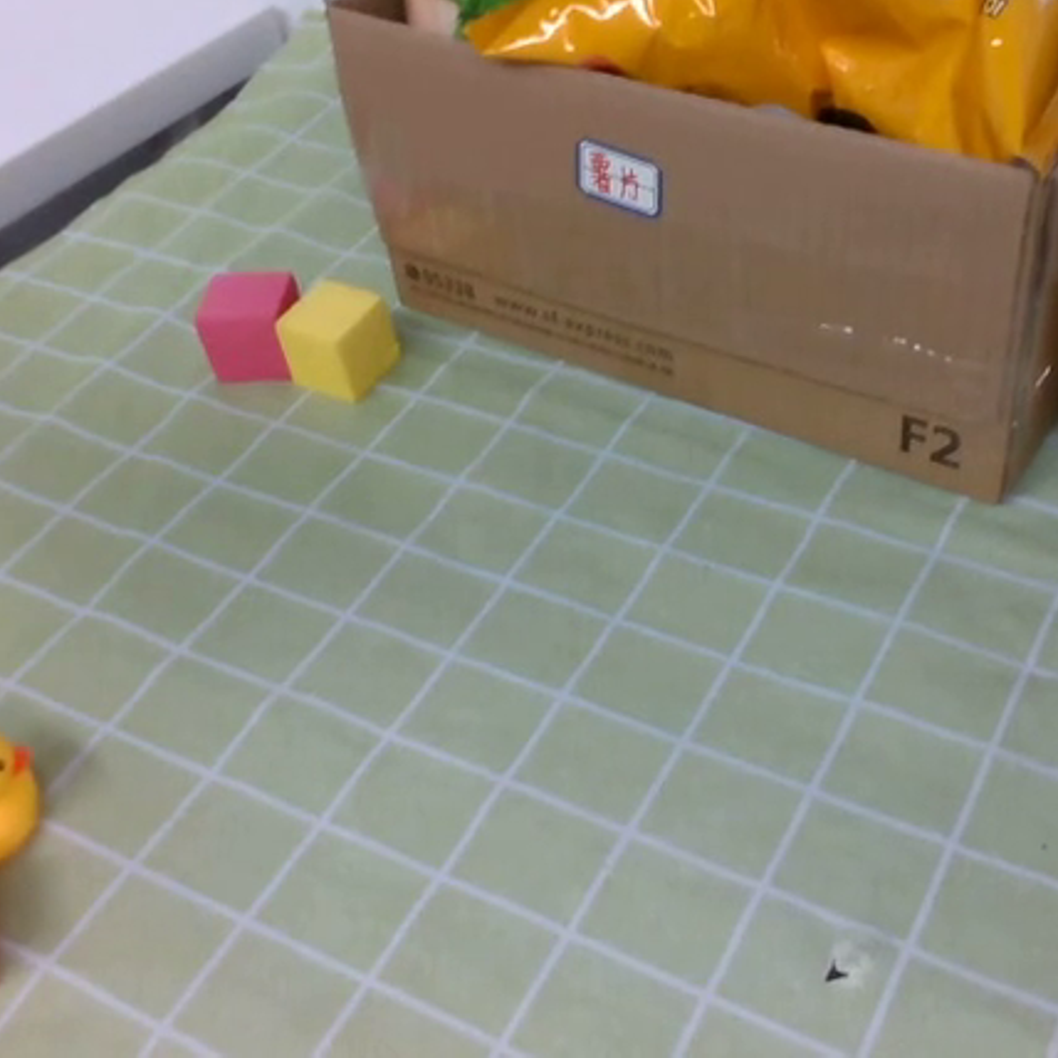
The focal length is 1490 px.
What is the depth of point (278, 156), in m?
0.775
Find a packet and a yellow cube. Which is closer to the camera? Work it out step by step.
Packet: at (952, 33), depth ≈ 49.8 cm
Yellow cube: at (337, 330), depth ≈ 63.7 cm
Compare the depths: 49.8 < 63.7
Closer: packet
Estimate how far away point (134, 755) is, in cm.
52.3
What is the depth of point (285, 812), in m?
0.503
